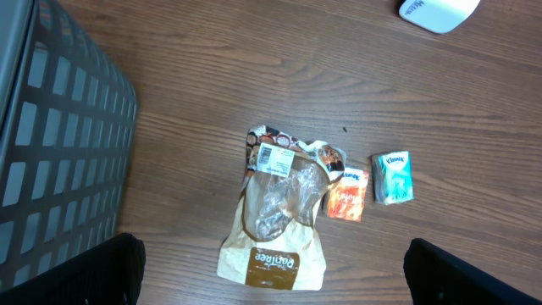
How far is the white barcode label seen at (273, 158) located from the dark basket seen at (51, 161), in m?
0.242m
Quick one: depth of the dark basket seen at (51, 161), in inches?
7.7in
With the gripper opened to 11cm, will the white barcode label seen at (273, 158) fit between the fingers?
yes
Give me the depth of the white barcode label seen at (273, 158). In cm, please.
37.8cm
